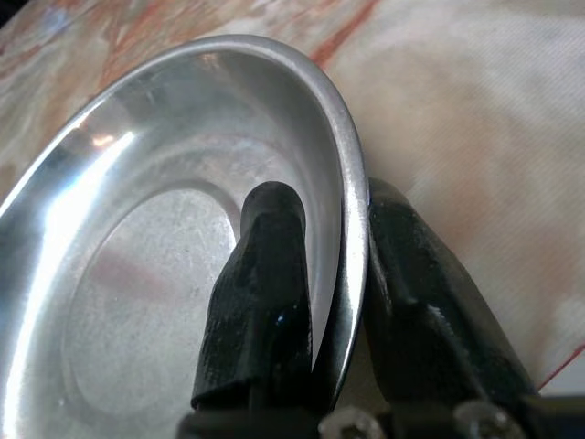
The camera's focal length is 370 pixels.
- Does the surface at (491, 220) or the surface at (364, 291) sit farther from the camera?
1: the surface at (364, 291)
2: the surface at (491, 220)
- 2: the surface at (491, 220)
- I'd like the distance from the camera to the surface at (572, 252).
1: 90 millimeters
2: 530 millimeters
3: 163 millimeters
4: 294 millimeters
- 1: 90 millimeters
- Taking depth into account, what's the distance between the surface at (572, 252) and the surface at (434, 61)?
1: 50 millimeters
2: 86 millimeters
- 2: 86 millimeters
- Give the depth of the surface at (434, 61) relative to the camera.
1: 140 millimeters
2: 90 millimeters
- 1: 140 millimeters
- Can you tell how far the surface at (132, 78) is from the camera?
1: 674 millimeters
2: 166 millimeters
3: 82 millimeters
4: 334 millimeters
- 2: 166 millimeters
- For this image, determine the depth of the surface at (341, 155).
1: 374 millimeters
2: 179 millimeters
3: 86 millimeters
- 3: 86 millimeters
- How far away from the viewer does the surface at (409, 214) sit?
1: 77 millimeters
2: 143 millimeters
- 1: 77 millimeters
- How distant is the surface at (132, 78) from the surface at (409, 214)?
1: 236 millimeters
2: 90 millimeters
3: 146 millimeters
4: 55 millimeters
- 3: 146 millimeters
